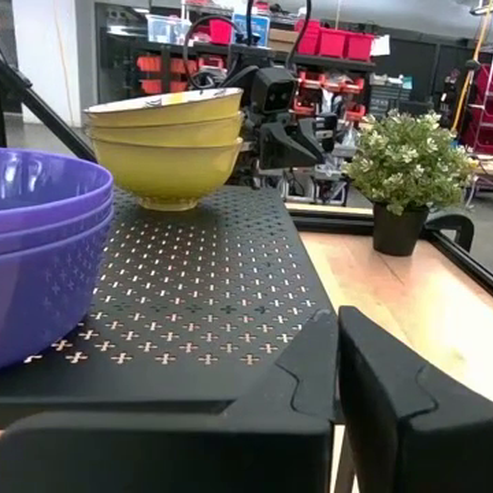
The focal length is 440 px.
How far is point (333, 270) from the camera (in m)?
0.613
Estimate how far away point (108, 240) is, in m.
0.274
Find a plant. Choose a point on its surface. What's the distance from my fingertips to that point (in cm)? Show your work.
Where the fingertips would meet: at (330, 323), depth ≈ 10.9 cm
Plant: at (410, 170), depth ≈ 59.8 cm
Forward = object depth − fingertip depth = 59.8 − 10.9 = 48.9 cm
Right of the fingertips ≈ 15.6 cm
Down from the fingertips ≈ -12.5 cm
Distance = √(forward² + right² + down²) = √(48.9² + 15.6² + (-12.5)²) = 52.8 cm
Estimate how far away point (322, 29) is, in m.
2.157
